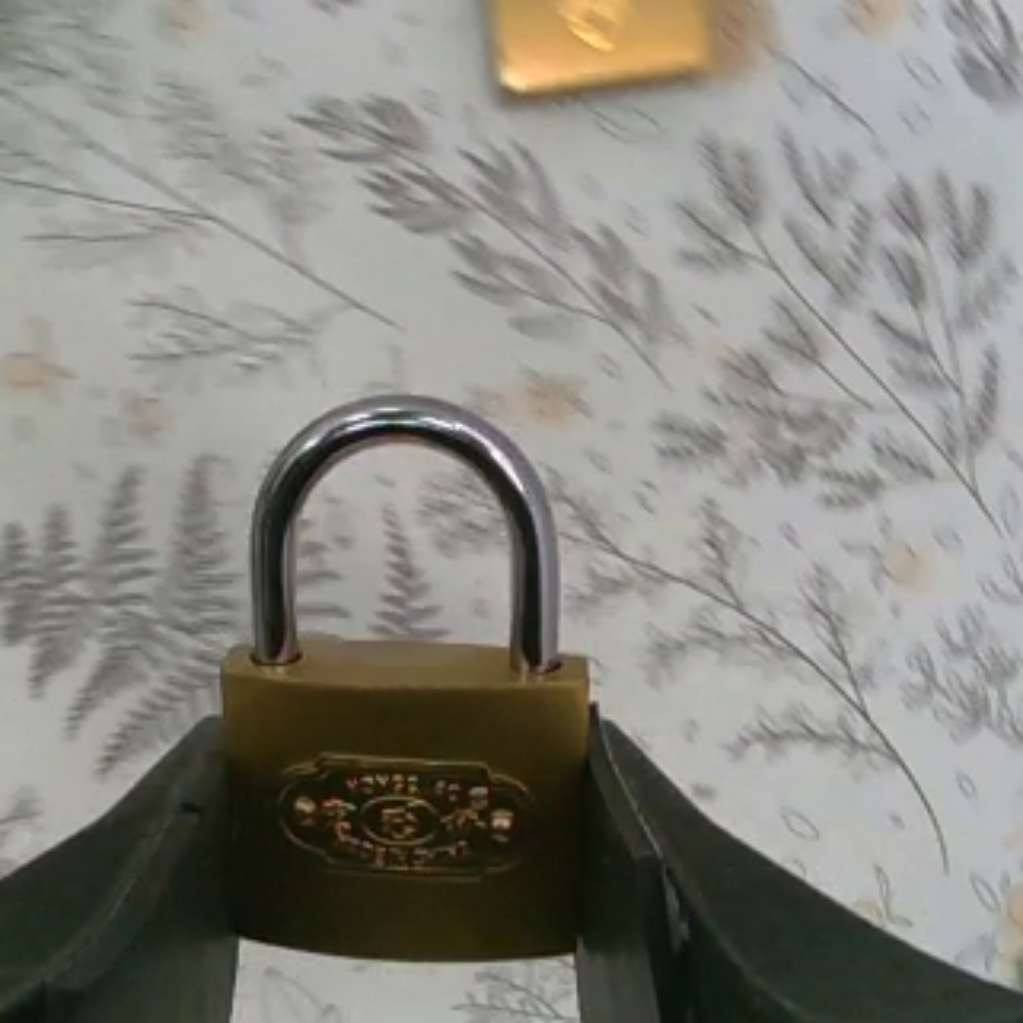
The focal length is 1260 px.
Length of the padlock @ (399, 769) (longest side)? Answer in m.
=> Looks like 0.059 m.
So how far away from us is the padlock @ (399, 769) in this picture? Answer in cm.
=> 12.9 cm from the camera.
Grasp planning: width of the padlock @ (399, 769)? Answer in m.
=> About 0.038 m, judging by the image.
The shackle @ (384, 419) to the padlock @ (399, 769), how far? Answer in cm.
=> Somewhere around 3.6 cm.
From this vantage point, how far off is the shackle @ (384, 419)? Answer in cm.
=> Its depth is about 13.1 cm.
